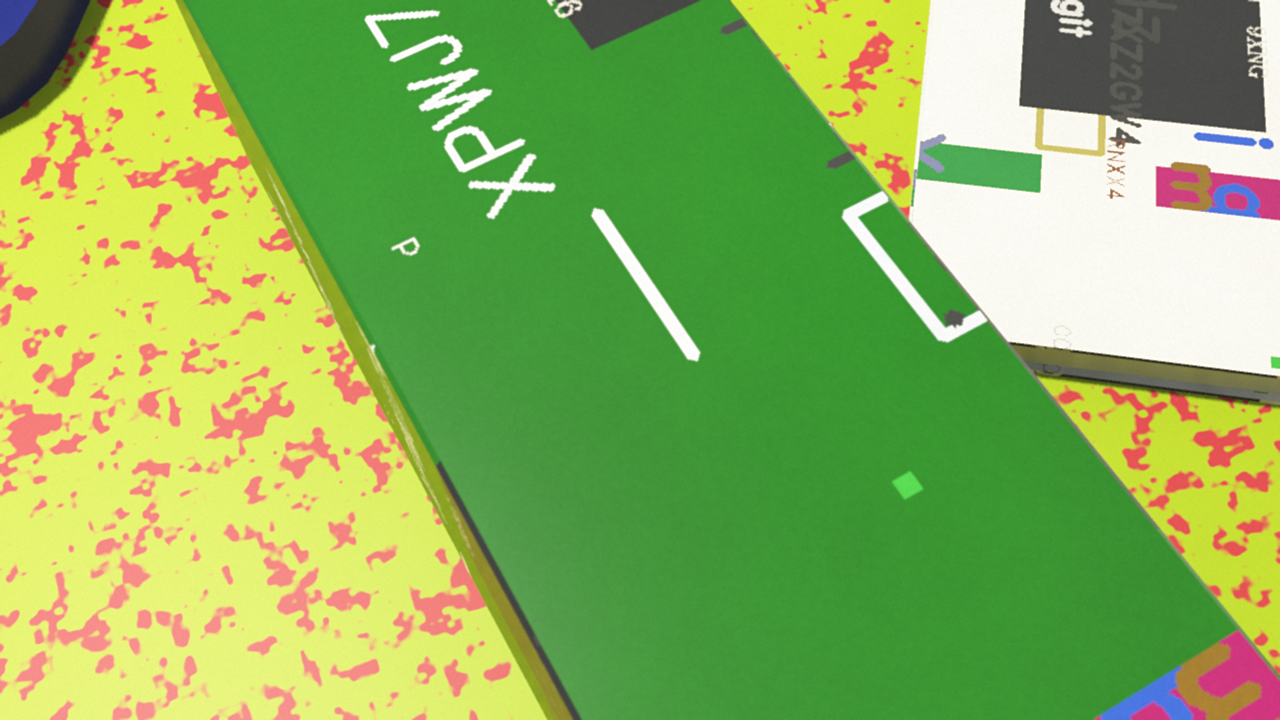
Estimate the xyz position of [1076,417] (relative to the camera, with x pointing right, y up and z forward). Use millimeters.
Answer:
(75, -10, 241)

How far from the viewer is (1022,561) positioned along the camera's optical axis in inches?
6.24

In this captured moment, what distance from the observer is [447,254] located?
0.182 meters

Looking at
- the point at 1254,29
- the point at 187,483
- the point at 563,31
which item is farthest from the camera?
the point at 1254,29

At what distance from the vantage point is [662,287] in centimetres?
17.8

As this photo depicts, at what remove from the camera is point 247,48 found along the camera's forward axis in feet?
0.659

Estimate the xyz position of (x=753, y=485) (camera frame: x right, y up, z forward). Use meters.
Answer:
(0.013, -0.015, 0.164)

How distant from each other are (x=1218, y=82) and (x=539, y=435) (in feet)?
0.539

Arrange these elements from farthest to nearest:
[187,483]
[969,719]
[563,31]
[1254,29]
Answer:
[1254,29]
[187,483]
[563,31]
[969,719]

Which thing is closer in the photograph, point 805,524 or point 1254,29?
point 805,524

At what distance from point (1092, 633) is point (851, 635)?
0.026 meters

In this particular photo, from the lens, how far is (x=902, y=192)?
265 mm

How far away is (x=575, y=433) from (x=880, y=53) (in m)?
0.145

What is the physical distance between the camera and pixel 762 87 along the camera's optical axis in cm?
19.4

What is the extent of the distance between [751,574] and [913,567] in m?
0.018

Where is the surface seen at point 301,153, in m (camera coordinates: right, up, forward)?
(-0.046, 0.028, 0.191)

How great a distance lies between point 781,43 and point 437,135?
4.46 inches

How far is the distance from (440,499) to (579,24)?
0.070 metres

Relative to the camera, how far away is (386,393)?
198mm

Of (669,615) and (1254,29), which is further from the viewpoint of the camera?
(1254,29)

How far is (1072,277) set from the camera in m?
0.243

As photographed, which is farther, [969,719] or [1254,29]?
[1254,29]

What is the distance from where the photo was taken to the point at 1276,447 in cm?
23.6
